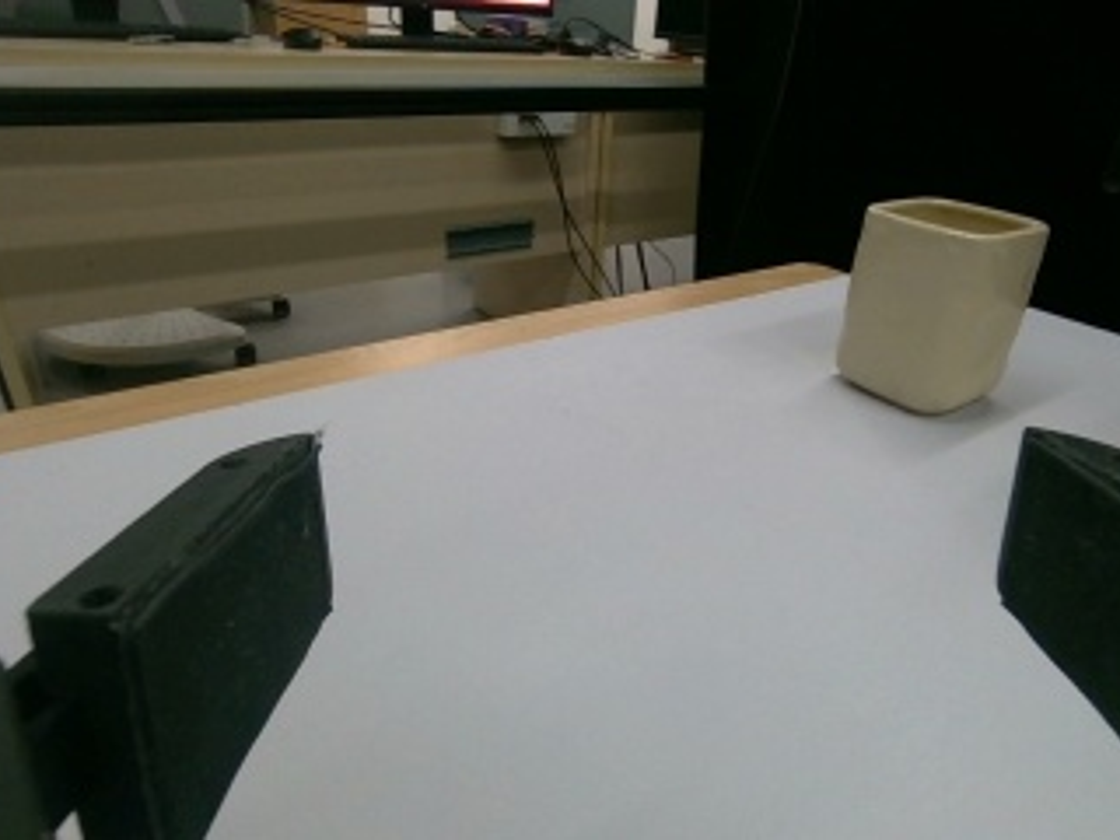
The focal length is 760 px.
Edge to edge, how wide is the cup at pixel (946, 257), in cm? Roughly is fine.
Approx. 10 cm

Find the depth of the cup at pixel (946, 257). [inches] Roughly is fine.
Approx. 16 in

